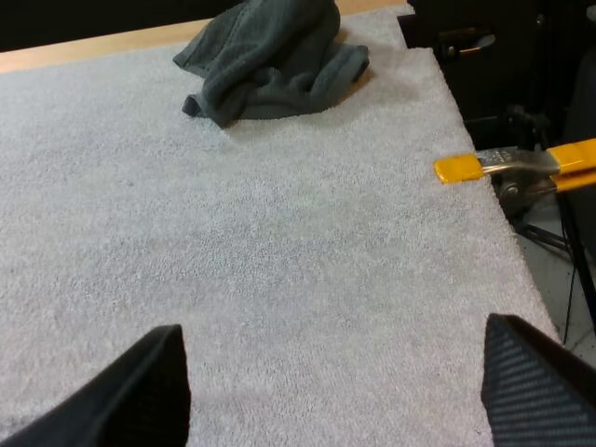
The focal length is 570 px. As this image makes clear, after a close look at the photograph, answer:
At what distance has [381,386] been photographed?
0.341 meters

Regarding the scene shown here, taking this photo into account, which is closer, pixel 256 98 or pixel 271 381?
pixel 271 381

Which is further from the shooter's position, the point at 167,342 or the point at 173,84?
the point at 173,84

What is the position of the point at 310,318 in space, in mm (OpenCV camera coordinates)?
(4, 57, 379)

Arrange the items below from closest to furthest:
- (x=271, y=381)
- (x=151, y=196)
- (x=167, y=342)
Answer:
(x=167, y=342), (x=271, y=381), (x=151, y=196)

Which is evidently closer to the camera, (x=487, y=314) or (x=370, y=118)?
(x=487, y=314)

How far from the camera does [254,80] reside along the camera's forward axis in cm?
52.3

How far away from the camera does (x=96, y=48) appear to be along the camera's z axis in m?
0.665

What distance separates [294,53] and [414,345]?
31.3cm

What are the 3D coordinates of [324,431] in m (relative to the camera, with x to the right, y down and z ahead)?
(0.011, 0.114, 0.326)

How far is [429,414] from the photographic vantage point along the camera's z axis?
327 mm

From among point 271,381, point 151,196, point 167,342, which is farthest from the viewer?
point 151,196

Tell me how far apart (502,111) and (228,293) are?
2.929 feet

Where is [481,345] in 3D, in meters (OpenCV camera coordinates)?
(0.110, 0.070, 0.353)

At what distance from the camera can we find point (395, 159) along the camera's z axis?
0.476m

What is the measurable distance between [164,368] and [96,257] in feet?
1.195

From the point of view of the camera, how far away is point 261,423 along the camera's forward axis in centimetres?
33.3

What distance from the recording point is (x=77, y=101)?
0.592 meters

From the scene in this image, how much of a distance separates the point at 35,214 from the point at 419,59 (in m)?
0.385

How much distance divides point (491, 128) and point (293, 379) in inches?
36.34

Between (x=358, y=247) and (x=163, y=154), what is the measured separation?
211 millimetres

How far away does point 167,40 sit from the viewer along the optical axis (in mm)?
656

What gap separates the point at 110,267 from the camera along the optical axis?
42.9cm
